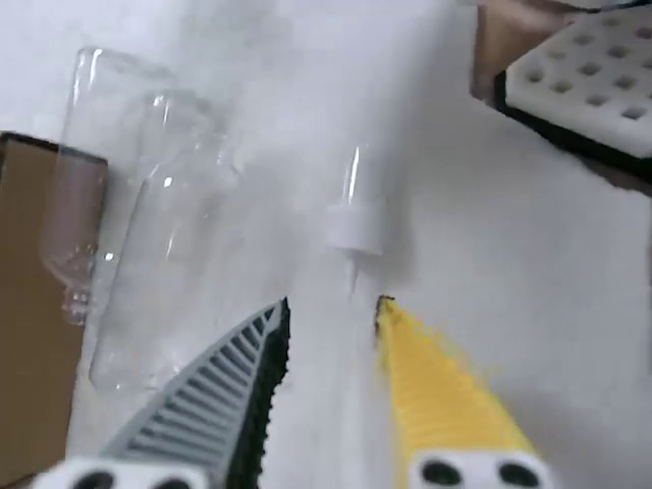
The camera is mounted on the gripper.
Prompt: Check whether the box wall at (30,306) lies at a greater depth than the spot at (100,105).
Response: No.

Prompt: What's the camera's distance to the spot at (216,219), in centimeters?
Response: 20.8 cm.

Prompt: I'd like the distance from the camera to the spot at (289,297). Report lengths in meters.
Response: 0.192 m.

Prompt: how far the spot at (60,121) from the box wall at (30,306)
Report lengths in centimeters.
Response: 11.2 cm.

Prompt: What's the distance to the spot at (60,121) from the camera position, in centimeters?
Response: 25.0 cm.

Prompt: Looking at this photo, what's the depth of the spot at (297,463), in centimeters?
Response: 18.8 cm.

